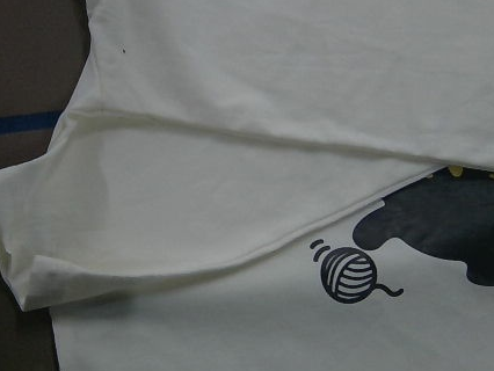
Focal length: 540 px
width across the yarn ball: 3.0 cm
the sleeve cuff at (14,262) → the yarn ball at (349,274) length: 18.2 cm
